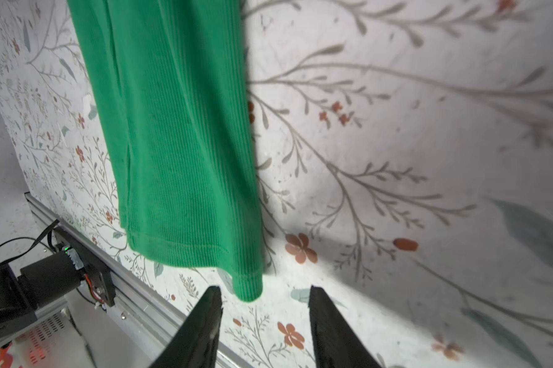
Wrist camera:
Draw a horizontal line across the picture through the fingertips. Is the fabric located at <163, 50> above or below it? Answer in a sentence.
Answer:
The fabric located at <163, 50> appears above the fingertips in the picture.
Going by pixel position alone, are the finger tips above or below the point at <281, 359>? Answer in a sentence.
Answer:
The finger tips appear above the point at <281, 359> in the shot.
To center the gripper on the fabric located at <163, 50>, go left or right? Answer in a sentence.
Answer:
For alignment with the fabric located at <163, 50>, the direction of travel is left.
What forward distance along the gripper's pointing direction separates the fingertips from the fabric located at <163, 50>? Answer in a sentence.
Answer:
Counting only the direction the gripper points, the fabric located at <163, 50> is ahead of the jaw tips by 73mm.
